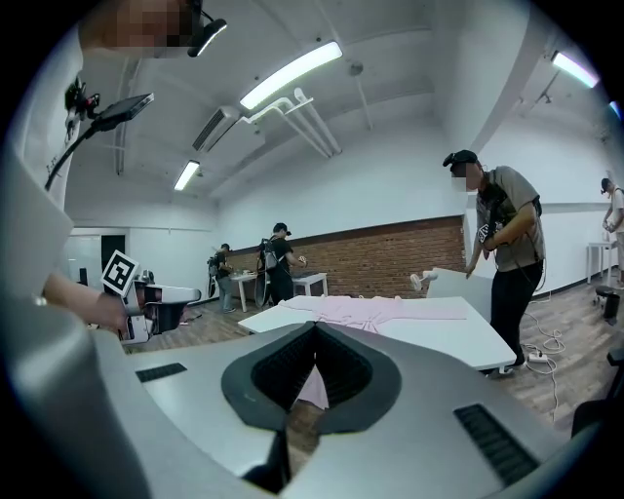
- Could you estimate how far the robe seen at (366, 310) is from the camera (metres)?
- 0.73 meters
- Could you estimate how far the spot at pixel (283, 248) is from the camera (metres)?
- 1.82 meters
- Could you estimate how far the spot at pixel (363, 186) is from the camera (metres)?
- 2.06 meters
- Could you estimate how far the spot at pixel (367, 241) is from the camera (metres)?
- 2.20 meters
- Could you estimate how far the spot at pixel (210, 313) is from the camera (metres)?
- 2.75 meters
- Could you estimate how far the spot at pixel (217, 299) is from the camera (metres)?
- 3.76 meters
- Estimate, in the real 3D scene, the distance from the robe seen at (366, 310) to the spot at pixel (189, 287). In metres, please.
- 4.40 meters
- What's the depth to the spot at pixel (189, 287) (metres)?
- 3.15 meters
